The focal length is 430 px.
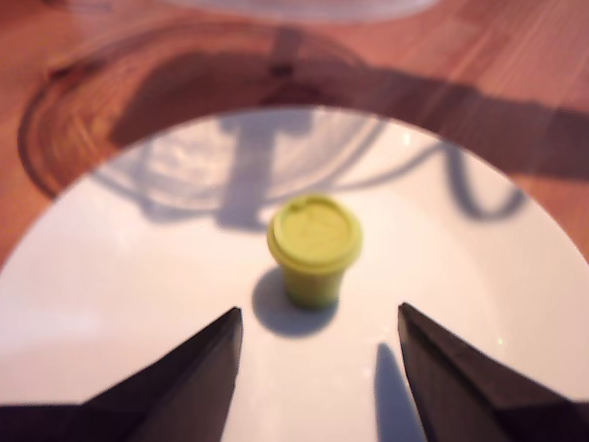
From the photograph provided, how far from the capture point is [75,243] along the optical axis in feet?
0.544

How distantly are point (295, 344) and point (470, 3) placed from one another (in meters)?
0.315

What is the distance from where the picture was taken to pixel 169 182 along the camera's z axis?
187 mm

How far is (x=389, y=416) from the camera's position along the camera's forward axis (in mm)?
131

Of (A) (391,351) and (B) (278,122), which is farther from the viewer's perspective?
(B) (278,122)

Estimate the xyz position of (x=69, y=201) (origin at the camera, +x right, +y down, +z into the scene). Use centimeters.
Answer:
(-8.7, -0.8, 17.3)

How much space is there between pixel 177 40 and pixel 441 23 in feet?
0.607

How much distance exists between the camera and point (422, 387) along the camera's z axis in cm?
10.9

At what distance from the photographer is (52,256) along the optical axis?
6.33 inches

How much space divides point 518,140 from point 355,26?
5.76 inches

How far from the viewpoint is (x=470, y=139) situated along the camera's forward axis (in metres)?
0.228

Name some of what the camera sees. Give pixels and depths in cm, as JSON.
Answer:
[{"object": "green coffee capsule", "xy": [315, 249], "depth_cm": 12.9}]

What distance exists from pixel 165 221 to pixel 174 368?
0.093 m

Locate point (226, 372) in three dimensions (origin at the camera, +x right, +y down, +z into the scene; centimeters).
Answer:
(-1.8, 3.9, 11.3)

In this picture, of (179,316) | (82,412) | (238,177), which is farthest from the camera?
(238,177)

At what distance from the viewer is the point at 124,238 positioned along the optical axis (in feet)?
0.560

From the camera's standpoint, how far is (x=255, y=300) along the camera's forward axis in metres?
0.158
